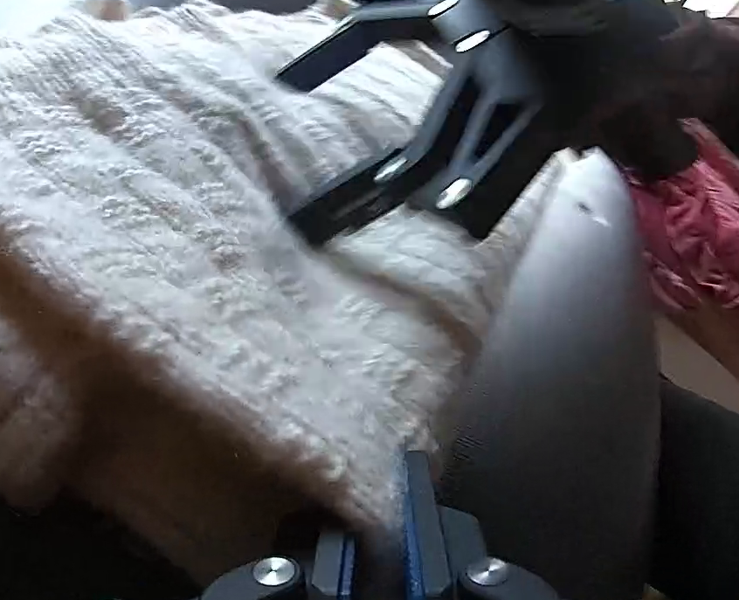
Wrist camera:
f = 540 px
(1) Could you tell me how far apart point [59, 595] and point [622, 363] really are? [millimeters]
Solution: 308 mm
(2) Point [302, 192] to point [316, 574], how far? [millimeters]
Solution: 128 mm
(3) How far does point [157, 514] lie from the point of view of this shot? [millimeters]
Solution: 106 mm
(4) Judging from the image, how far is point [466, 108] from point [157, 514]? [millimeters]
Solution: 143 mm
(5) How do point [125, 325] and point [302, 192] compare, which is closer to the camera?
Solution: point [125, 325]
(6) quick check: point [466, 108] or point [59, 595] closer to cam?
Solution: point [59, 595]
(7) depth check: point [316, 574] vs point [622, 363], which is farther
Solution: point [622, 363]
